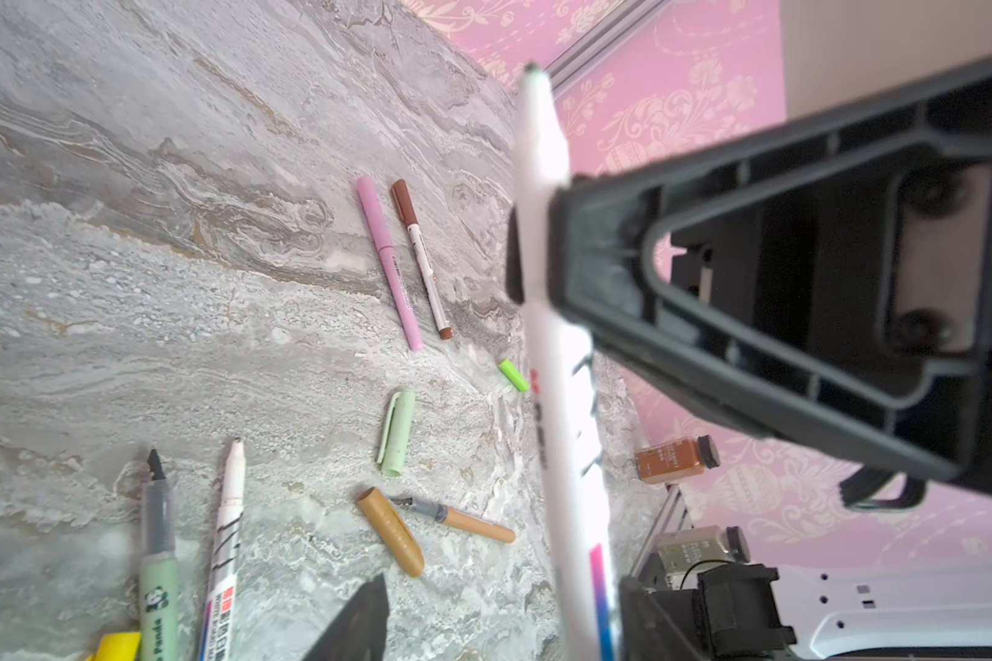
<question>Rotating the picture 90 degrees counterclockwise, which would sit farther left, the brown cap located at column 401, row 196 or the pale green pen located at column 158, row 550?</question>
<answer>the brown cap</answer>
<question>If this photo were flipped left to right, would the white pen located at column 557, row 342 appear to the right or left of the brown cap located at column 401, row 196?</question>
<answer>left</answer>
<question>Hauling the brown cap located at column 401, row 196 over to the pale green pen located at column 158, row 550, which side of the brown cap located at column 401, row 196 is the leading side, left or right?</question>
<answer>left</answer>
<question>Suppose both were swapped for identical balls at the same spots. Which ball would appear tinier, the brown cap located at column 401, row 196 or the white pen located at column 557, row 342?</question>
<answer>the brown cap</answer>
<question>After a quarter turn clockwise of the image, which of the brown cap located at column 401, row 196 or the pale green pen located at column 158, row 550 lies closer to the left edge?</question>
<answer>the pale green pen</answer>
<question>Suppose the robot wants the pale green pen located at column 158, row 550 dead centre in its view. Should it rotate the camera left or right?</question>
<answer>left</answer>
